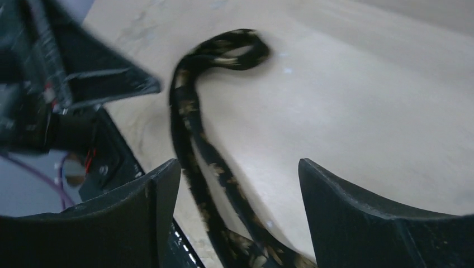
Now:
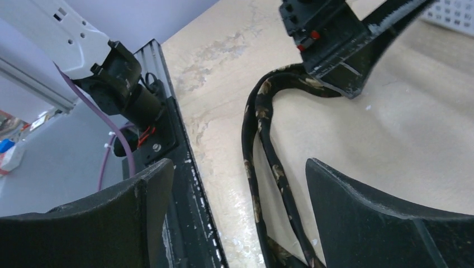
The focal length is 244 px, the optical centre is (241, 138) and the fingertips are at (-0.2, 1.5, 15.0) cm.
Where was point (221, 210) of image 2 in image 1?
[183, 215]
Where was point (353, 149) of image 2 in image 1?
[283, 122]
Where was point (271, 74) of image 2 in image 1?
[183, 62]
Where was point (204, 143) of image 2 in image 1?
[148, 151]
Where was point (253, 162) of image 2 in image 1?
[197, 164]
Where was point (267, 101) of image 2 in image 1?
[189, 91]
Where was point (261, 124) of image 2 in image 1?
[189, 122]
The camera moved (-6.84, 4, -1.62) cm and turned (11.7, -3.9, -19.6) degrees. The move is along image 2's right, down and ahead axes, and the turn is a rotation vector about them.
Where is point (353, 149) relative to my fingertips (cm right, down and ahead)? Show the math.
Same point in image 1: (283, 122)
Lens distortion: small
Corrected for the turn = (283, 122) rotated by (-11.7, 3.9, 19.6) degrees = (295, 190)
Shift in x = 295 − 353 = -58 px
Pixels from centre = 295 − 241 = 54 px
Depth = (focal length × move right − pixels from centre × move ahead) / shift = (244 × (-6.84) − 54 × (-1.62)) / (-58) = (-1668.96 − (-87.48)) / (-58) = -1581.48 / (-58) = 27.3 cm
Right of the camera = (x − centre x) × depth / focal length = (353 − 241) × 27.3 / 244 = 12.5 cm
Down from the camera = (y − centre y) × depth / focal length = (149 − 138) × 27.3 / 244 = 1.2 cm
Offset = (right, down, depth) − fingertips = (12.5, 1.2, 27.3) − (-0.2, 1.5, 15.0) = (12.7, -0.3, 12.3) cm
Is that point where the fingertips would close? no
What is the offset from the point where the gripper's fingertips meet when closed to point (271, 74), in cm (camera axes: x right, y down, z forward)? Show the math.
Same point in image 1: (183, 62)
Lens distortion: small
Corrected for the turn = (183, 62) rotated by (-11.7, 3.9, 19.6) degrees = (221, 102)
Shift in x = 221 − 271 = -50 px
Pixels from centre = 221 − 241 = -20 px
Depth = (focal length × move right − pixels from centre × move ahead) / shift = (244 × (-6.84) − (-20) × (-1.62)) / (-50) = (-1668.96 − 32.4) / (-50) = -1701.36 / (-50) = 34.0 cm
Right of the camera = (x − centre x) × depth / focal length = (271 − 241) × 34.0 / 244 = 4.2 cm
Down from the camera = (y − centre y) × depth / focal length = (74 − 138) × 34.0 / 244 = -8.9 cm
Offset = (right, down, depth) − fingertips = (4.2, -8.9, 34.0) − (-0.2, 1.5, 15.0) = (4.4, -10.4, 19.0) cm
Is that point where the fingertips would close? no
